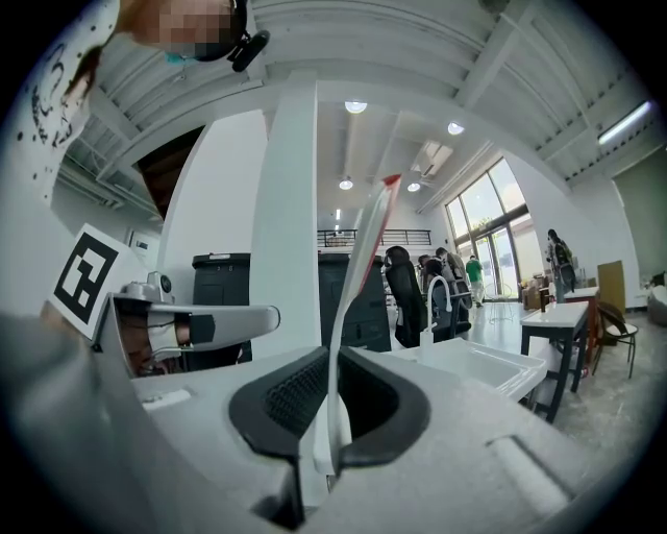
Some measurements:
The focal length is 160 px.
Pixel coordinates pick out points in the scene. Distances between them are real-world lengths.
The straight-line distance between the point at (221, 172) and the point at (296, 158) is 116.3 cm.
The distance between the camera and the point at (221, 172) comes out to 113.2 cm.
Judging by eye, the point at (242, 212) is 158.0 cm from the camera.
